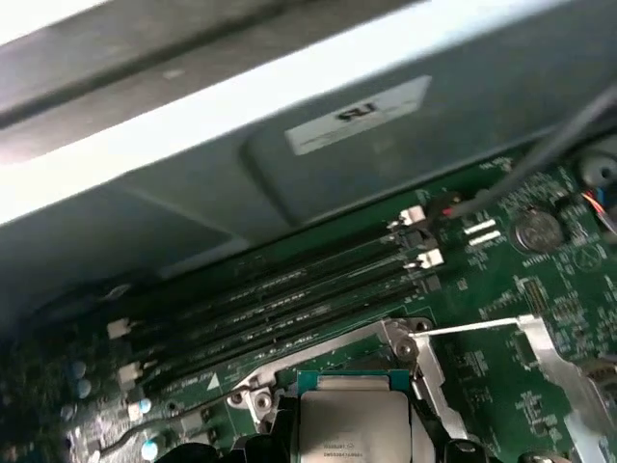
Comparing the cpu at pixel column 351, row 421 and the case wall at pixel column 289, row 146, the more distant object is the cpu.
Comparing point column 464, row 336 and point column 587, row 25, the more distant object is point column 464, row 336.
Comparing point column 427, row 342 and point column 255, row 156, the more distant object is point column 427, row 342.
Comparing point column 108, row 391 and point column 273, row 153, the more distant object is point column 108, row 391.
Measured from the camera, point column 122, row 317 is 18.8cm away.
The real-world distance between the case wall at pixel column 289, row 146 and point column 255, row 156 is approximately 0.8cm.
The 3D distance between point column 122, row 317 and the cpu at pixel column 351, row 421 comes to 12.3cm.
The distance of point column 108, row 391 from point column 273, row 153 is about 16.5cm.
